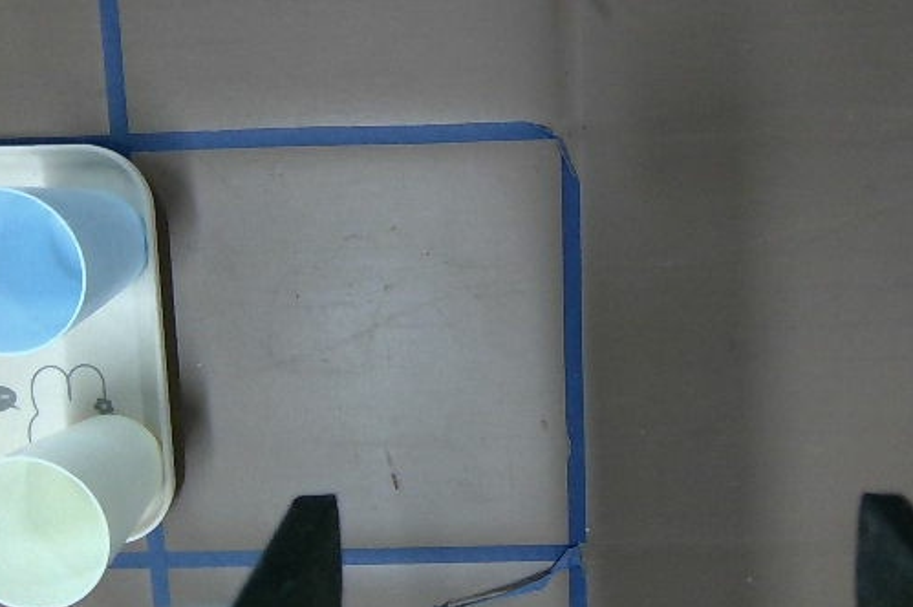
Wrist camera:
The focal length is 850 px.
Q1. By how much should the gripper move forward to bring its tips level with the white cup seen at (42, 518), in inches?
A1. About 10.8 inches along the axis.

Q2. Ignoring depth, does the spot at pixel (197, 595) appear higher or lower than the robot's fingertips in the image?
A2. The spot at pixel (197, 595) is lower in the image.

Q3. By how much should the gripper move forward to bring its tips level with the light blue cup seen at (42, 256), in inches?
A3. About 11.5 inches along the axis.

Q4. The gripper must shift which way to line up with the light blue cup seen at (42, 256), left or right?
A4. Pretty sure it's left.

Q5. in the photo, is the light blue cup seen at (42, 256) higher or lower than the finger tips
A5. The light blue cup seen at (42, 256) is higher in the photo.

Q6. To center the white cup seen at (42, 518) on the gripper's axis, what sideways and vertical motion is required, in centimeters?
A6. Move the gripper 28.1 centimeters left and 14.2 centimeters down.

